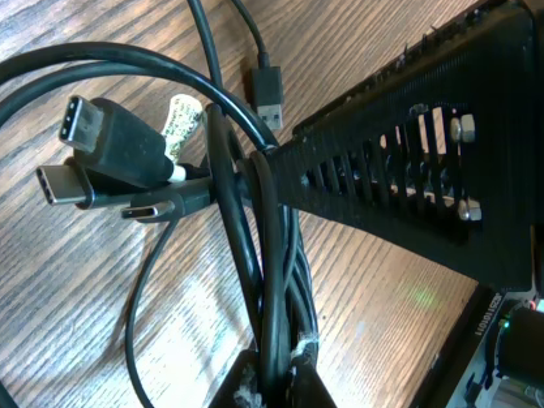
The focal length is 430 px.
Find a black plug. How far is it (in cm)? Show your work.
Pixel: (116, 144)
Edges: (108, 176), (137, 117)
Apparent size = √((137 − 108)² + (176 − 117)²) = 66 px
Real size ≈ 1.9 cm
Depth = focal length × real size ÷ apparent size = 430 × 1.9 ÷ 66 = 12.4 cm
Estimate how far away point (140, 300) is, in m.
0.19
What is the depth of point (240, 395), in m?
0.07
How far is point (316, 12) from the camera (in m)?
0.23
